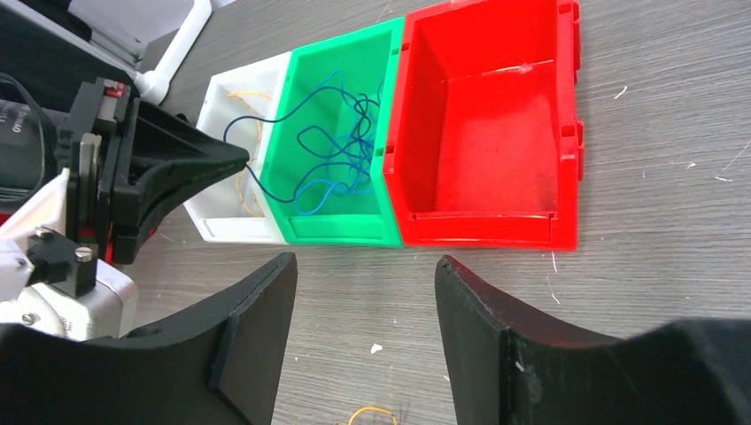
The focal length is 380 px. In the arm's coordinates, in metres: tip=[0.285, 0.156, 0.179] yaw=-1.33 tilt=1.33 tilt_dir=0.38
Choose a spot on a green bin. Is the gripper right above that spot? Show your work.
Green bin: at (355, 57)
Where the gripper would land: (479, 321)
Error right in the image: about -0.061 m
Error up in the image: about 0.225 m
Image right, in the arm's axes = (cos(yaw), sin(yaw)) = (cos(-1.33), sin(-1.33)) = (0.238, -0.971)
Image up, in the arm's axes = (-sin(yaw), cos(yaw)) = (0.971, 0.238)
Move = error right * image right + error up * image up = -0.061 * (0.238, -0.971) + 0.225 * (0.971, 0.238) = (0.204, 0.113) m
Goal = tip + move = (0.285, 0.156) + (0.204, 0.113) = (0.489, 0.269) m
Distance to move = sqrt(0.204^2 + 0.113^2) = 0.233 m
Lined up (within 0.02 m)? 0.233 >= 0.02, so no
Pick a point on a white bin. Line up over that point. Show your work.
White bin: at (225, 223)
Where the gripper would land: (479, 321)
Error right in the image: about -0.241 m
Error up in the image: about 0.116 m
Image right, in the arm's axes = (cos(yaw), sin(yaw)) = (cos(-1.33), sin(-1.33)) = (0.238, -0.971)
Image up, in the arm's axes = (-sin(yaw), cos(yaw)) = (0.971, 0.238)
Move = error right * image right + error up * image up = -0.241 * (0.238, -0.971) + 0.116 * (0.971, 0.238) = (0.055, 0.262) m
Goal = tip + move = (0.285, 0.156) + (0.055, 0.262) = (0.340, 0.418) m
Distance to move = sqrt(0.055^2 + 0.262^2) = 0.268 m
Lined up already (within 0.02 m)? 0.268 >= 0.02, so no
